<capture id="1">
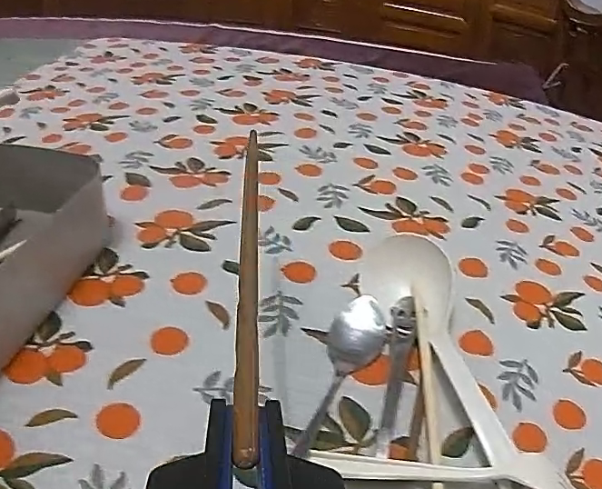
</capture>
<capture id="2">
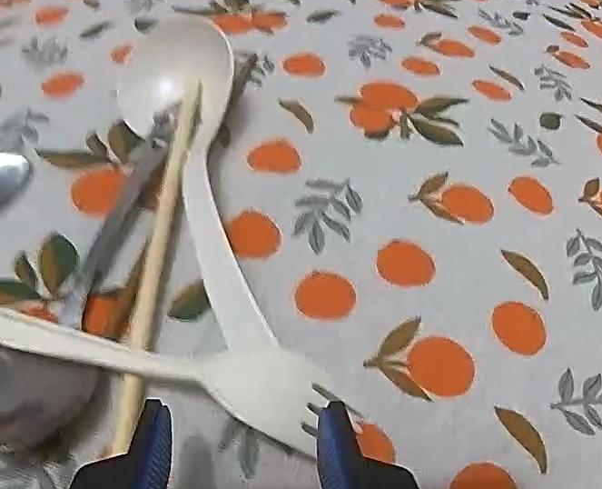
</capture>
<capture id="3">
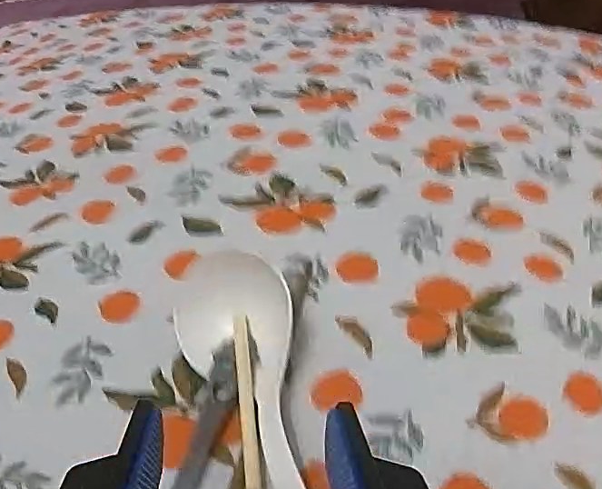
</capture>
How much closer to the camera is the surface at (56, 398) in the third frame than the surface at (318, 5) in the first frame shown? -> 107.8 cm
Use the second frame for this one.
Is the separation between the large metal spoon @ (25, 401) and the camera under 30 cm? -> Yes
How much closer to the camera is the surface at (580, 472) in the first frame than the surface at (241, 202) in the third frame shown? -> 8.5 cm
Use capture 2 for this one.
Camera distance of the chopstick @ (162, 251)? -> ~17.9 cm
